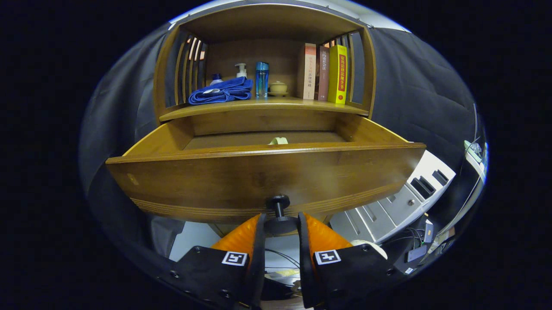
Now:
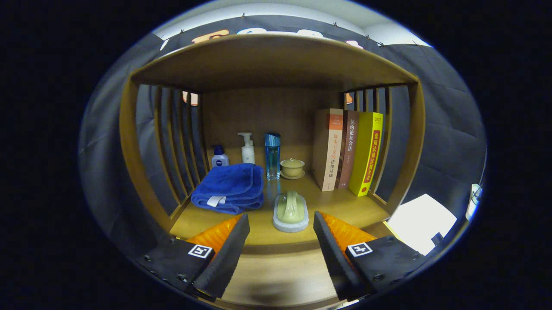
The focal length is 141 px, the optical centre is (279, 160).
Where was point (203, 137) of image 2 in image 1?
[205, 71]
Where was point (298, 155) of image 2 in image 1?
[284, 81]
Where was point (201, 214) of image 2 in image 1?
[194, 107]
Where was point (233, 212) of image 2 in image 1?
[223, 100]
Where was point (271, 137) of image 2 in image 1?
[261, 63]
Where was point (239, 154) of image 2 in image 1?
hidden
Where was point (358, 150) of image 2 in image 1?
[331, 69]
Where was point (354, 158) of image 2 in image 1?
[329, 76]
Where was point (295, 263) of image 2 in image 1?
hidden
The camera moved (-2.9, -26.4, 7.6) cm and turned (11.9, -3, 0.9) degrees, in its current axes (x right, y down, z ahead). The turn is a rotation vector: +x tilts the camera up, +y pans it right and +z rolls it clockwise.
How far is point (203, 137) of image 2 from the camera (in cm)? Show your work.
In image 1: (205, 71)
Lens distortion: too large to triangulate
Depth ≈ 48.3 cm
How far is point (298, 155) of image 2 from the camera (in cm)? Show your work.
In image 1: (284, 81)
Lens distortion: too large to triangulate
Depth ≈ 56.6 cm
